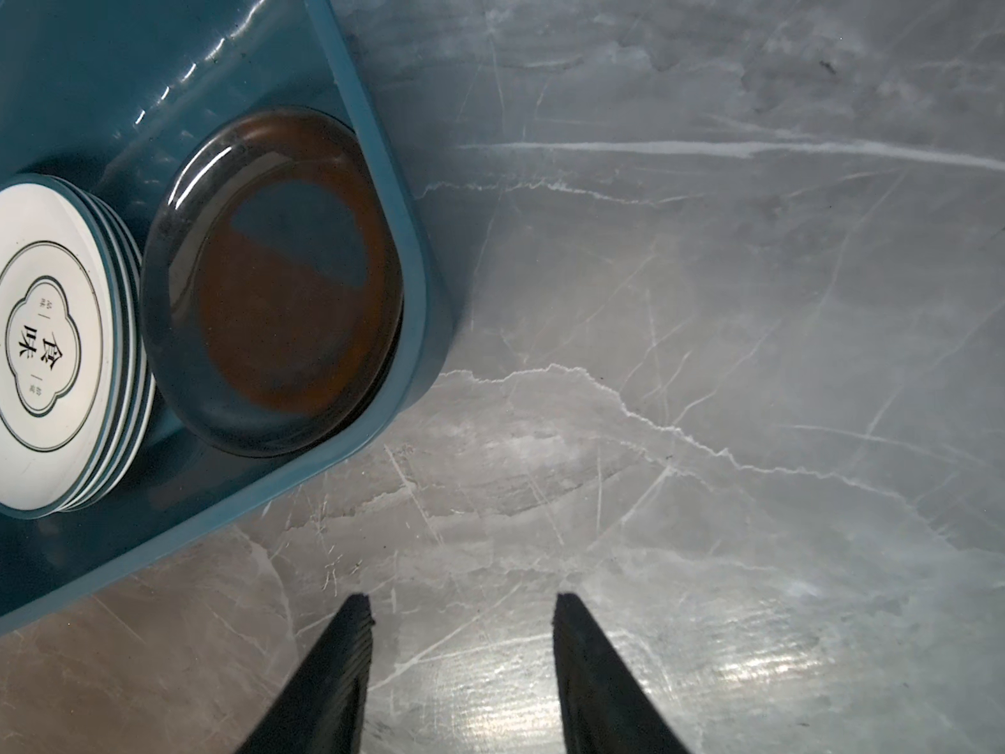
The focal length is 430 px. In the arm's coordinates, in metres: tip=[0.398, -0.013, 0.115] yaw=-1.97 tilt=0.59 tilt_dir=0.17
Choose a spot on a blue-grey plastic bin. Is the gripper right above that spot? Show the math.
Blue-grey plastic bin: at (86, 91)
Where the gripper would land: (534, 496)
Offset right in the picture ≈ -0.242 m
Offset up in the picture ≈ 0.198 m
Picture right, in the arm's axes = (cos(yaw), sin(yaw)) = (cos(-1.97), sin(-1.97)) = (-0.389, -0.921)
Picture up, in the arm's axes = (-sin(yaw), cos(yaw)) = (0.921, -0.389)
Move = offset right * picture right + offset up * picture up = -0.242 * (-0.389, -0.921) + 0.198 * (0.921, -0.389) = (0.276, 0.146) m
New position = tip + move = (0.398, -0.013) + (0.276, 0.146) = (0.674, 0.133) m
Distance to move = sqrt(0.276^2 + 0.146^2) = 0.312 m
Lined up (within 0.02 m)? 0.312 >= 0.02, so no
